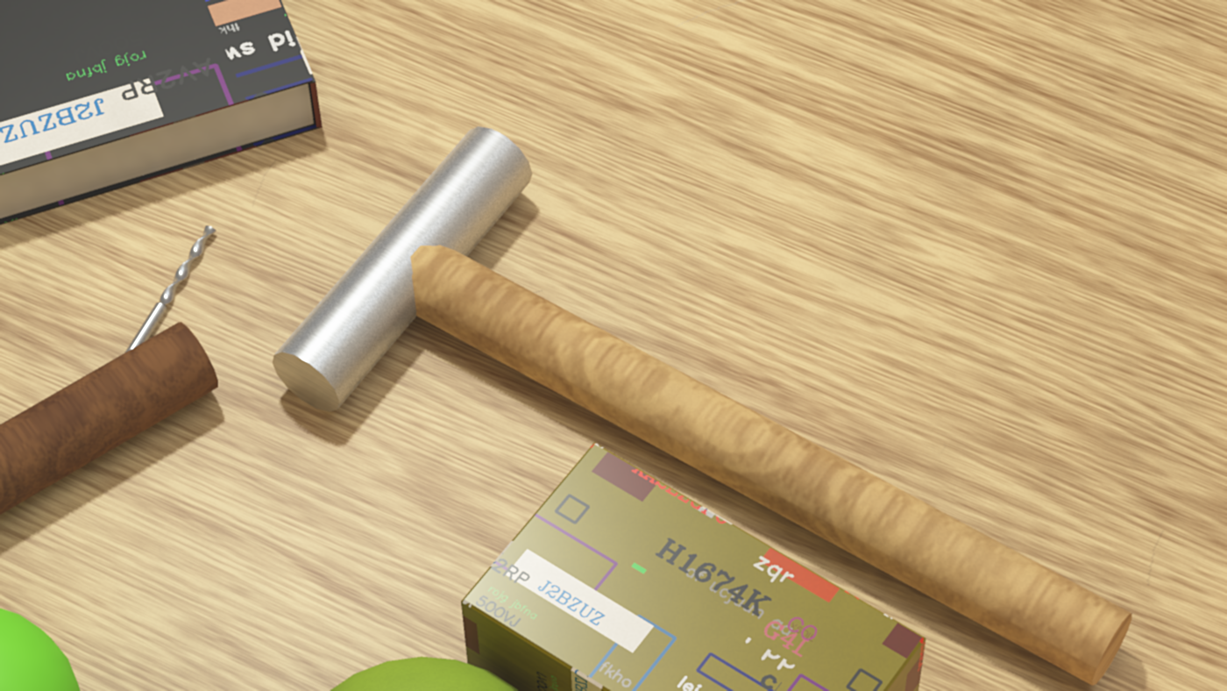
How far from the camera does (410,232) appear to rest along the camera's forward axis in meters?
1.010

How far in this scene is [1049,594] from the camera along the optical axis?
93.0 cm

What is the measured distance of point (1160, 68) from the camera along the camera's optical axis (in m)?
1.079

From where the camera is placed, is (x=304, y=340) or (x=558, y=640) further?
(x=304, y=340)

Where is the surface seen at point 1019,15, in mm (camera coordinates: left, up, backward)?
(-144, 117, -1094)

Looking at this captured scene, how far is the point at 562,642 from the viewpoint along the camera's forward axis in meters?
0.867

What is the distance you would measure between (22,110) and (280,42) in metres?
0.091

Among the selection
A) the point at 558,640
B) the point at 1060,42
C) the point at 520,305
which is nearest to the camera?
the point at 558,640

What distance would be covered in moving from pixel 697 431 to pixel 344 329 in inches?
4.69

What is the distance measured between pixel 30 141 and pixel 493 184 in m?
0.157

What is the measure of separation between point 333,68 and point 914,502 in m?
0.275

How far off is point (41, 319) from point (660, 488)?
9.71 inches

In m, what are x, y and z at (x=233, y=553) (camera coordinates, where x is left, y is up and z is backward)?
(0.120, -0.066, -0.972)

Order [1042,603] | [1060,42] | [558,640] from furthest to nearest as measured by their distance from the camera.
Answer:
1. [1060,42]
2. [1042,603]
3. [558,640]

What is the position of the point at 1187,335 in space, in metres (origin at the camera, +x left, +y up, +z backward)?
(-0.189, 0.003, -1.015)

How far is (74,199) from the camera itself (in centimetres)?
105.1

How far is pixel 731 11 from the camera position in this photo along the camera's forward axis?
3.598 feet

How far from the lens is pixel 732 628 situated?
0.868m

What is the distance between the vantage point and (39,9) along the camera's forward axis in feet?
3.501

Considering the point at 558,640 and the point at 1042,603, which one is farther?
the point at 1042,603

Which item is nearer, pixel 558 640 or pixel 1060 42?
pixel 558 640

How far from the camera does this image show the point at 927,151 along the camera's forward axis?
3.477 ft

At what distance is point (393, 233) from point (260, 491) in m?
0.096
